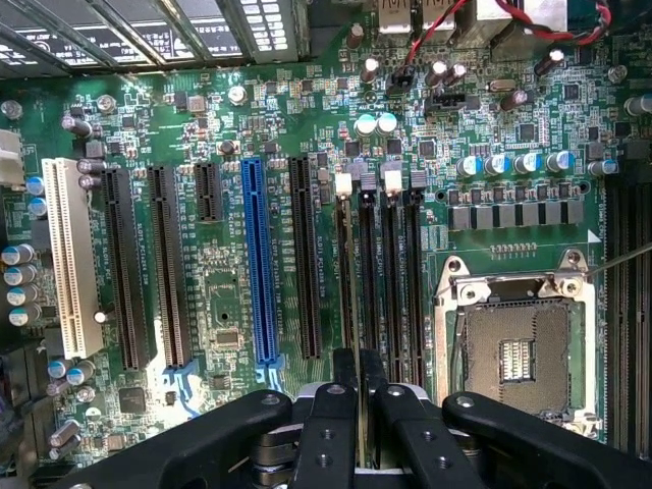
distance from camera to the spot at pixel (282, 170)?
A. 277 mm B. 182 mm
B.
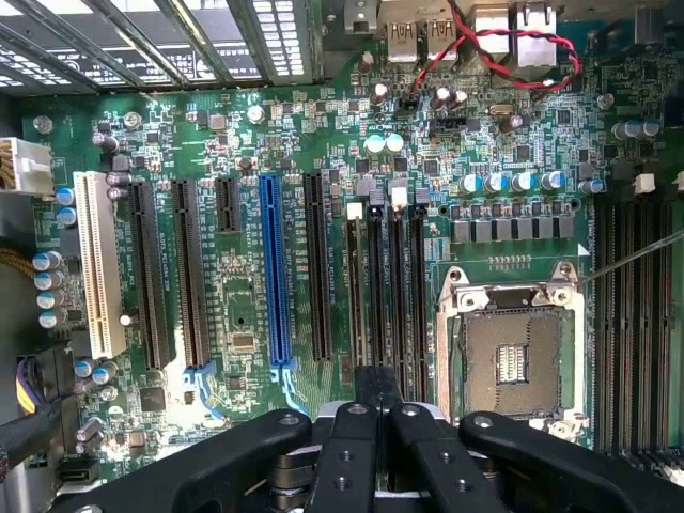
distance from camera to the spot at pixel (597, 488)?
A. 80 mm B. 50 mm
A.
